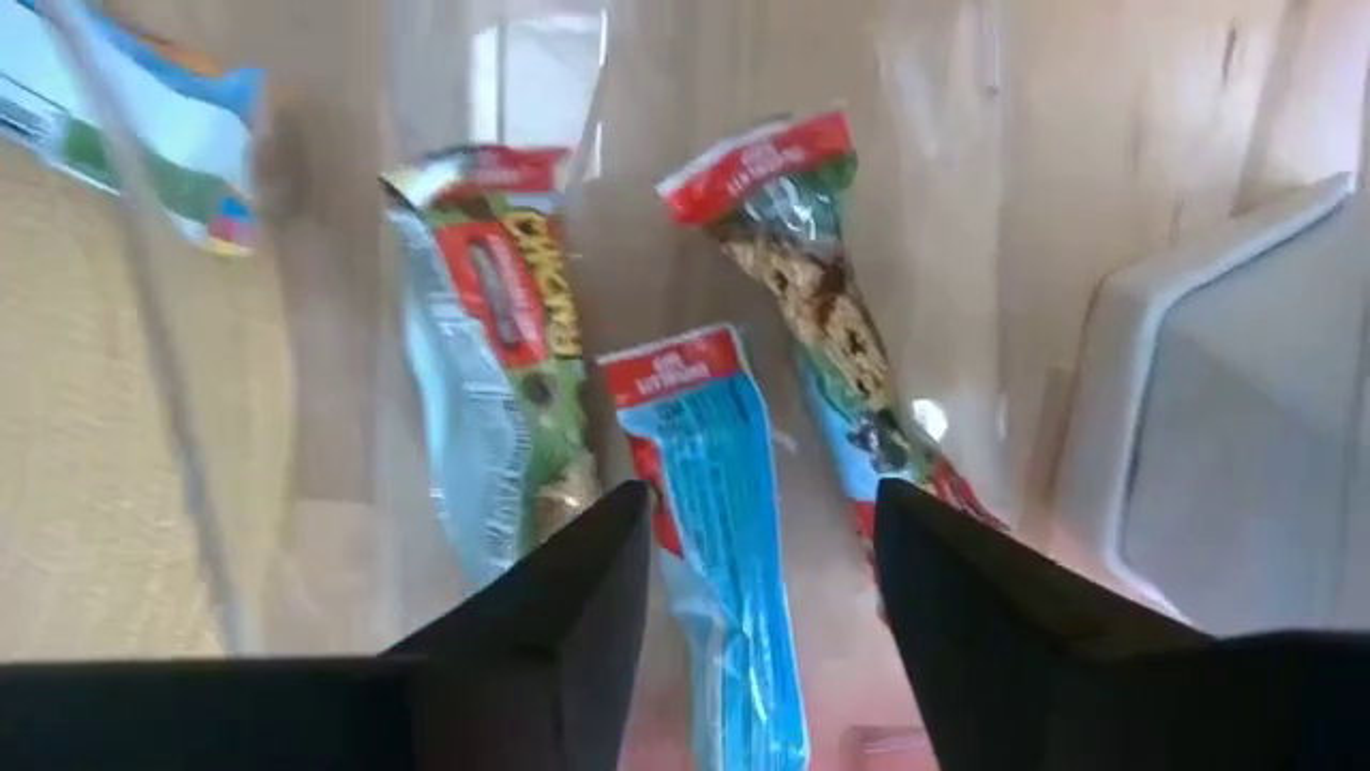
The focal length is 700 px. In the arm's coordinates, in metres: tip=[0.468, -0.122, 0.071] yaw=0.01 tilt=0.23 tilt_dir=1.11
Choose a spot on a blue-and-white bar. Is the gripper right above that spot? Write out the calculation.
Blue-and-white bar: at (707, 534)
Going straight down, the gripper lands at: (723, 441)
Offset right in the image: about -0.004 m
Offset up in the image: about -0.020 m
Image right, in the arm's axes = (cos(yaw), sin(yaw)) = (cos(0.01), sin(0.01)) = (1.000, 0.010)
Image up, in the arm's axes = (-sin(yaw), cos(yaw)) = (-0.010, 1.000)
Move = offset right * image right + offset up * image up = -0.004 * (1.000, 0.010) + (-0.020) * (-0.010, 1.000) = (-0.004, -0.020) m
Target = tip + move = (0.468, -0.122) + (-0.004, -0.020) = (0.464, -0.142) m
Distance to move = sqrt((-0.004)^2 + (-0.020)^2) = 0.02040 m
Lined up (within 0.02 m)? 0.02040 >= 0.02, so no
